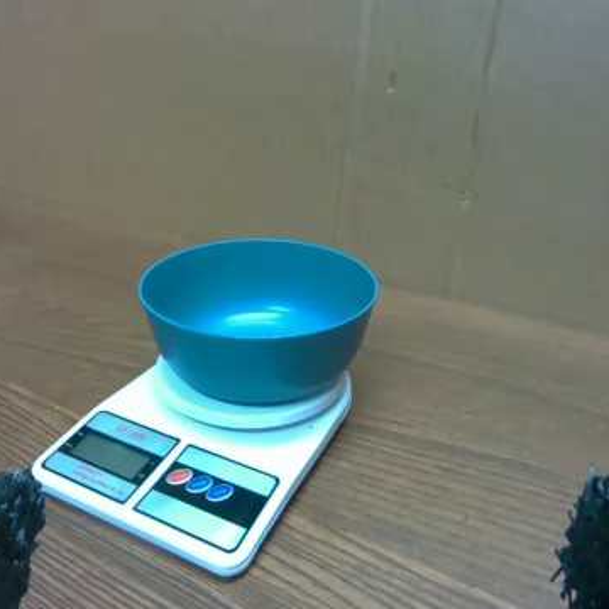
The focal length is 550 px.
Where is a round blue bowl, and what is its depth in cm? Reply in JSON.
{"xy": [257, 303], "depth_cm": 46.9}
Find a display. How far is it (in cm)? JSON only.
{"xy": [100, 450], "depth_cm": 34.6}
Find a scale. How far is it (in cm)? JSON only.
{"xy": [183, 464], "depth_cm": 33.8}
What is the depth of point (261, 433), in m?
0.360
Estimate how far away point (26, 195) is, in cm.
92.3
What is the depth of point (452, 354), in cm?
52.0
